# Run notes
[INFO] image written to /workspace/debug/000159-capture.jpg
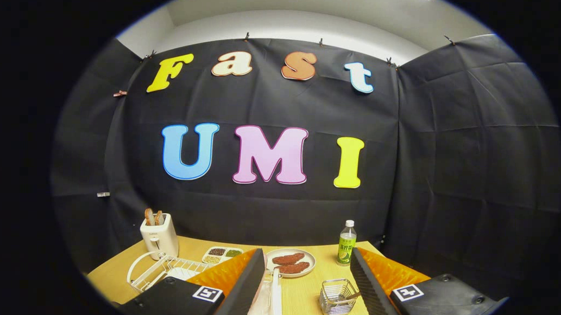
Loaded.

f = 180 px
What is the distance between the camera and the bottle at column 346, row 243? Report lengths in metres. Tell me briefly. Somewhere near 0.51 m.
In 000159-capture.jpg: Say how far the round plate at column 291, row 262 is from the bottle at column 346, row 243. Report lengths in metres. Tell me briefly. Around 0.23 m, point to point.
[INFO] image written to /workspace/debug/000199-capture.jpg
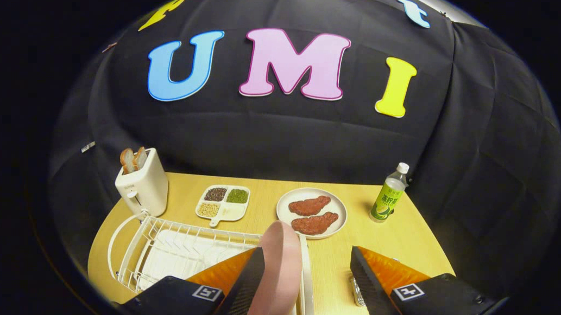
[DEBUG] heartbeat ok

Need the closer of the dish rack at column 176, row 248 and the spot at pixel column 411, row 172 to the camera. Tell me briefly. I'd say the dish rack at column 176, row 248.
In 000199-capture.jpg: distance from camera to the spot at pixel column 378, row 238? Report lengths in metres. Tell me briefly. Maybe 0.38 m.
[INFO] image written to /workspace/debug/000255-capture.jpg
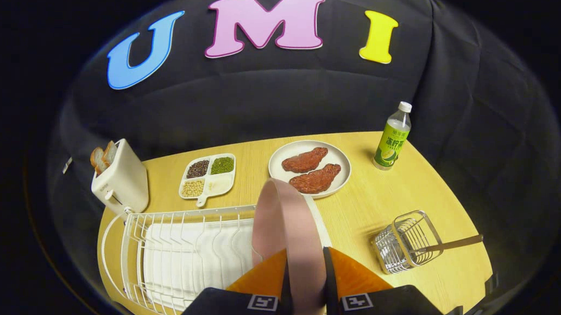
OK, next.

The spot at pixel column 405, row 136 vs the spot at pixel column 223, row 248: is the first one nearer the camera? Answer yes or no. No.
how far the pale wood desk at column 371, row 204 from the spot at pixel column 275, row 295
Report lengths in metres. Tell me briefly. 0.35 m or so.
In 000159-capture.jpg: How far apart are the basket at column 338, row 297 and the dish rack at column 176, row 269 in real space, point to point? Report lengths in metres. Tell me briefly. Roughly 0.56 m.
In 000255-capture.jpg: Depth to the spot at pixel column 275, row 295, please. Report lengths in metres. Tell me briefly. Estimated at 0.06 m.
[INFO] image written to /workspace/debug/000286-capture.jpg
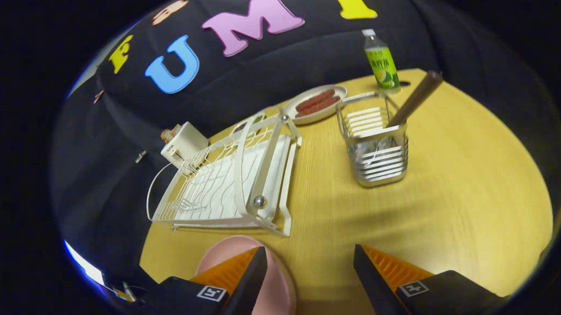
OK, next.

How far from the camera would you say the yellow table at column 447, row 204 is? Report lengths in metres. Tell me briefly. Around 0.14 m.
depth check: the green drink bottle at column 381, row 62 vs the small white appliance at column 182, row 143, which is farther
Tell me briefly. The small white appliance sits farther back.
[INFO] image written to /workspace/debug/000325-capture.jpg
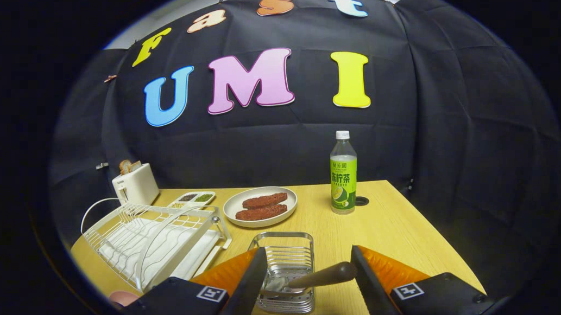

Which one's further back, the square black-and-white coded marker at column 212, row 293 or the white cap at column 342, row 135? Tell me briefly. The white cap is the more distant one.
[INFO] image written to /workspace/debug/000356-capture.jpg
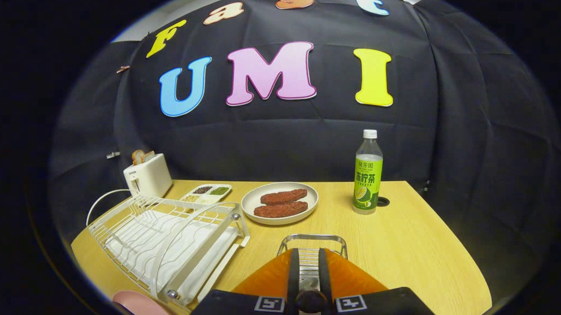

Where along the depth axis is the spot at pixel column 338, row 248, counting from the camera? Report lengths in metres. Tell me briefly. That's 0.26 m.
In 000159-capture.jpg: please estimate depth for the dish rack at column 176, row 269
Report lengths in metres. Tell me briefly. Depth: 0.43 m.
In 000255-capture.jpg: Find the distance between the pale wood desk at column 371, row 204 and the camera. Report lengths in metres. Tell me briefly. The depth is 0.34 m.
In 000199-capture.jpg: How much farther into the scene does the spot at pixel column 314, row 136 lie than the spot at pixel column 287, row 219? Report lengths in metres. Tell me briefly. by 0.17 m
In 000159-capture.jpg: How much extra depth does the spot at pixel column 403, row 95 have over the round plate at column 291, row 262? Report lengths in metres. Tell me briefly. The spot at pixel column 403, row 95 is 0.40 m farther back.
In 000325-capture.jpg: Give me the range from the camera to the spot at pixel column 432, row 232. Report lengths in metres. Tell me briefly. 0.22 m.
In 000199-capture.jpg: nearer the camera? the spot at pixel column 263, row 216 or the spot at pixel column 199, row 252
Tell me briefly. The spot at pixel column 199, row 252.
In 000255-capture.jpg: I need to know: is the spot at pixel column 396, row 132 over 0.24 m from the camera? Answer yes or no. Yes.
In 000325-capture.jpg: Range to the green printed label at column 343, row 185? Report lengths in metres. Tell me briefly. Roughly 0.36 m from the viewpoint.
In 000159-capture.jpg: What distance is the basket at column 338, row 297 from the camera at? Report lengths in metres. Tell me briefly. Maybe 0.31 m.
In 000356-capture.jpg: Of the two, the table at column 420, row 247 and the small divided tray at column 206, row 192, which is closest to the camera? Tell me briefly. Looks like the table.
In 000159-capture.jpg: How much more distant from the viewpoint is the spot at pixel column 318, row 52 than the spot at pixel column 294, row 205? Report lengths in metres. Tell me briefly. It's 0.12 m farther away.
